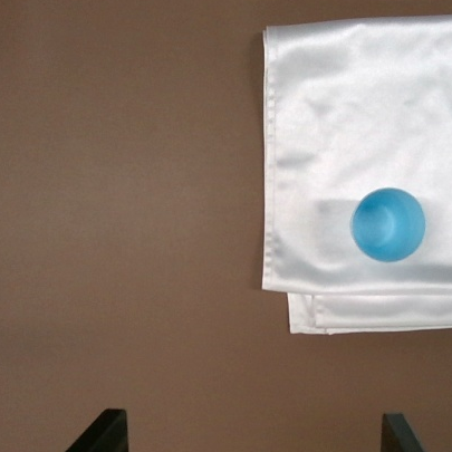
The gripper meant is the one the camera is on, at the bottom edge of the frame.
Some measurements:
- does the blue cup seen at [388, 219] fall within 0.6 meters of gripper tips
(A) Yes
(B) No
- A
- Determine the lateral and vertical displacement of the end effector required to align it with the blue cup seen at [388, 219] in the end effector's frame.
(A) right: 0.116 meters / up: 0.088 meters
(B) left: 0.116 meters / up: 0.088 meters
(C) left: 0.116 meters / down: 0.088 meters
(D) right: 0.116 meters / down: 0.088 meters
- A
